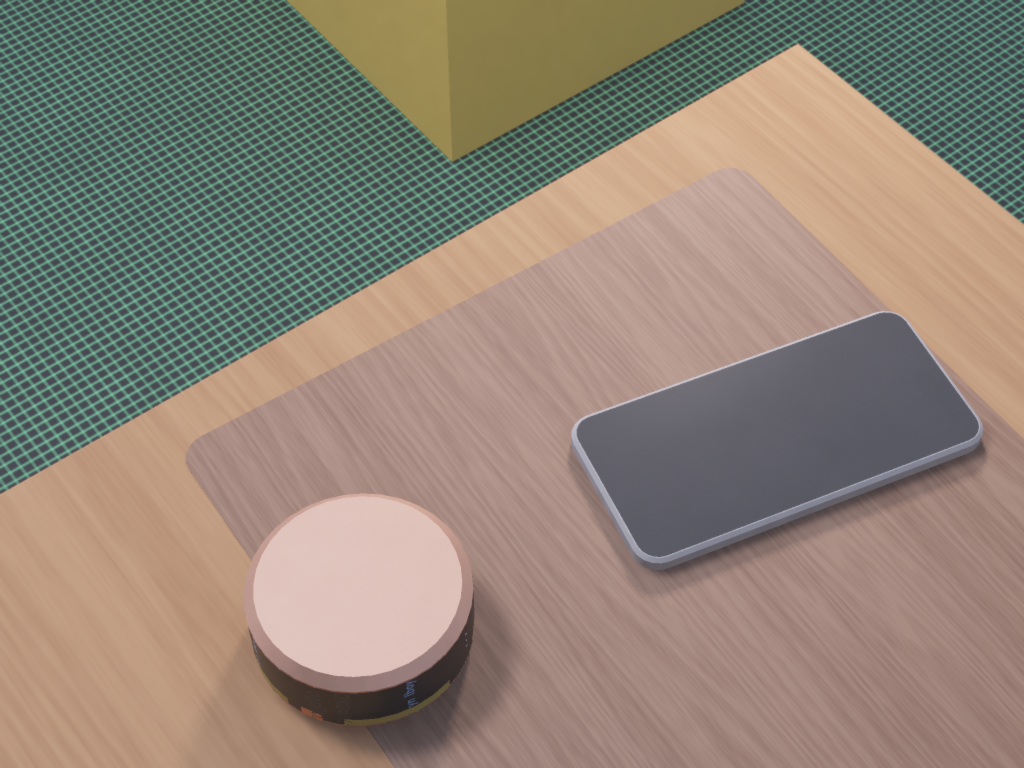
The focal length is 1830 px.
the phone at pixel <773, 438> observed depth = 74.8 cm.
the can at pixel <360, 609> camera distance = 67.0 cm.
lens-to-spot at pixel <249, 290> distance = 195.3 cm.
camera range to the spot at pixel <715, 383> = 76.5 cm.
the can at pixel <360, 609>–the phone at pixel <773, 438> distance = 19.0 cm.
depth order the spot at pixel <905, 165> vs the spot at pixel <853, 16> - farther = The spot at pixel <853, 16>.
